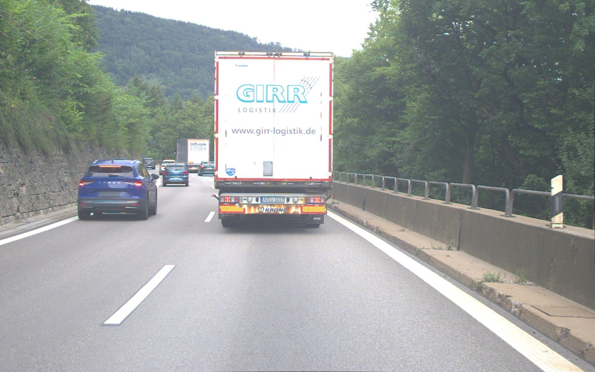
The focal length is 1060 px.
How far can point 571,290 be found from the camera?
11663 millimetres

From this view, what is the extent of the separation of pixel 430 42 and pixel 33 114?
18.5 meters

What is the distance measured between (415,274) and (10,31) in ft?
56.1

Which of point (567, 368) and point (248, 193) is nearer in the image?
point (567, 368)

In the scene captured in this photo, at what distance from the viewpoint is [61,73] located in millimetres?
34787

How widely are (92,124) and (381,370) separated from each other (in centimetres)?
3414

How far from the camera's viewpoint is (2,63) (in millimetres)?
28486

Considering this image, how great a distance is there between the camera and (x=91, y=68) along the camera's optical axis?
4028 centimetres

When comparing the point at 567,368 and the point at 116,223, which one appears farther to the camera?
the point at 116,223

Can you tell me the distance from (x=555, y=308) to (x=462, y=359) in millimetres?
2813

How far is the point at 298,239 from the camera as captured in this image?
2185 cm

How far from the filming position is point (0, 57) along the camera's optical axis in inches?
1006

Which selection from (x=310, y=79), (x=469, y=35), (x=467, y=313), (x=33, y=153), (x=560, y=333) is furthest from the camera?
(x=469, y=35)

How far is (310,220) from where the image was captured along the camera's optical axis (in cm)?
2399

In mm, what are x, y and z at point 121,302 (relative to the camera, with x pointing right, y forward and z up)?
(-1910, 11683, -1313)

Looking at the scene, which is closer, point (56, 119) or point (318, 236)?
point (318, 236)

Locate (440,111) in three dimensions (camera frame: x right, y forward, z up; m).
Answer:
(6.65, 48.70, 3.21)

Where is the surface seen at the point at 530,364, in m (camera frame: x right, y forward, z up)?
(1.85, 8.38, -1.43)

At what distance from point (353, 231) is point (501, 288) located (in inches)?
473

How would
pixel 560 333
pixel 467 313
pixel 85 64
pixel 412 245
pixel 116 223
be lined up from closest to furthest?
pixel 560 333 < pixel 467 313 < pixel 412 245 < pixel 116 223 < pixel 85 64

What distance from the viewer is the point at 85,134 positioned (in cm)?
3901

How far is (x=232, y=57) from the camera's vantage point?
22151mm

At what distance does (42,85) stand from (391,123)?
34446 mm
